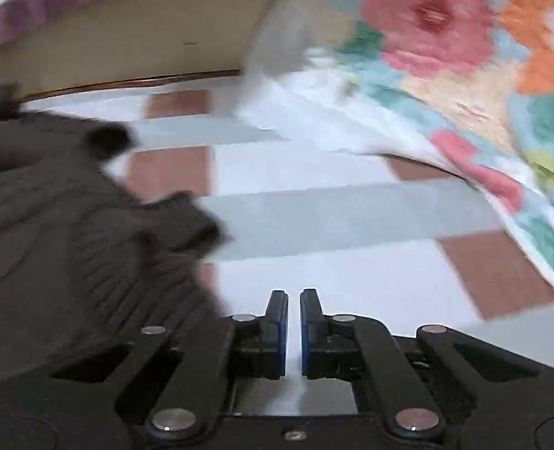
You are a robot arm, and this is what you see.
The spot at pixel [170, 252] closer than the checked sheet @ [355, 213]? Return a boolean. True
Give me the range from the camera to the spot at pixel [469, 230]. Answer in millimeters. 266 mm
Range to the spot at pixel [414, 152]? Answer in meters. 0.328 m
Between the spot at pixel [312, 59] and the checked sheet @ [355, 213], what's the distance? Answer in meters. 0.244 m
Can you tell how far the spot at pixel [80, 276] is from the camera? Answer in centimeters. 21.7 cm
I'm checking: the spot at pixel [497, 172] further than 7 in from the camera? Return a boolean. True
